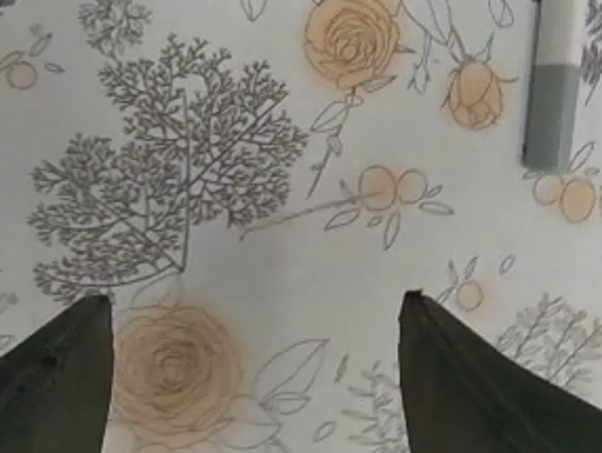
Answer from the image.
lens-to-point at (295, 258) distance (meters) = 0.233
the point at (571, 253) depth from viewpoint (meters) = 0.248
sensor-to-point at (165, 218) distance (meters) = 0.226
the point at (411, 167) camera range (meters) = 0.237
